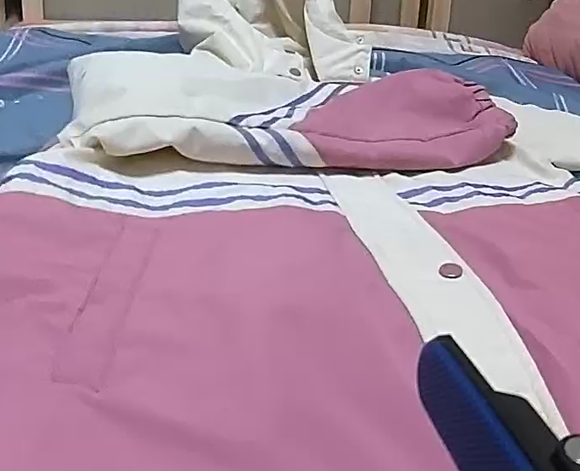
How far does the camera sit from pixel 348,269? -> about 0.31 meters
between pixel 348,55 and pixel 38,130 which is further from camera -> pixel 348,55
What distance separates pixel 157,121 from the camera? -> about 0.38 meters
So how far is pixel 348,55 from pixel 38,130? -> about 0.39 meters
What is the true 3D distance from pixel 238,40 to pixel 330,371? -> about 0.51 meters
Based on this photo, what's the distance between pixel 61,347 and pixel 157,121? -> about 0.22 meters
